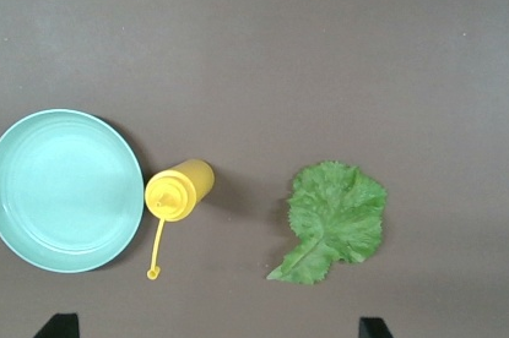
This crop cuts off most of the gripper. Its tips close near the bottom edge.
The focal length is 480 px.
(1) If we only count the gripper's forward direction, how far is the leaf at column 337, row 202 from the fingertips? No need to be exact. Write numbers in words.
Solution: three hundred eighty-eight millimetres
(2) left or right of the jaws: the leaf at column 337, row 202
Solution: right
